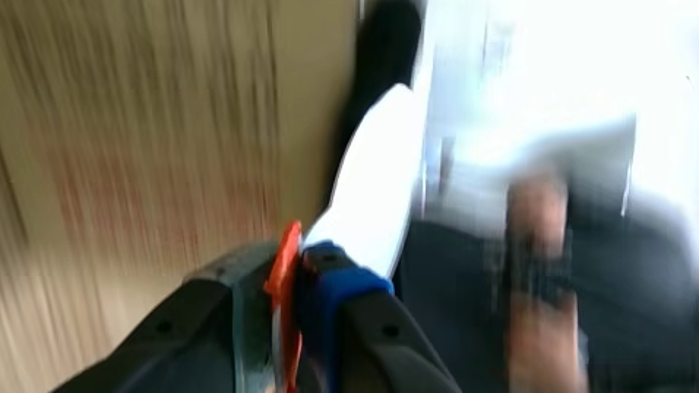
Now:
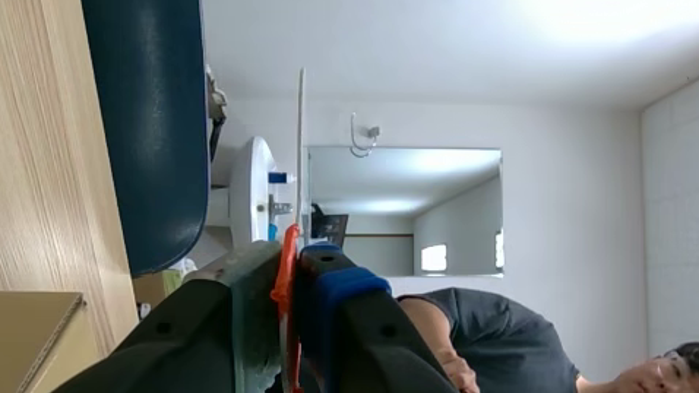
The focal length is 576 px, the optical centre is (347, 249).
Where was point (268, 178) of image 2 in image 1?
hidden
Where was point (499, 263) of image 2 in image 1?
hidden
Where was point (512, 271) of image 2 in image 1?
hidden
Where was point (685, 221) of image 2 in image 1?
out of view
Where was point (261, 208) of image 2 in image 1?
hidden
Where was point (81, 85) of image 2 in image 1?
out of view
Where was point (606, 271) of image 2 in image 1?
out of view
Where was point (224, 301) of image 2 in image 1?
on the gripper
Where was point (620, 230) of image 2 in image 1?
out of view
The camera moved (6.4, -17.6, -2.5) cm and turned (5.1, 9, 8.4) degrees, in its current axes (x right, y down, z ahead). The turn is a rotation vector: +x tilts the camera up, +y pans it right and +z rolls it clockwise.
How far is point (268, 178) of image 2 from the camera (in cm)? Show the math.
In image 1: hidden, so can't triangulate
Depth ~ 262.3 cm
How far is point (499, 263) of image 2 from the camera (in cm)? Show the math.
In image 1: hidden, so can't triangulate
Depth ~ 275.9 cm
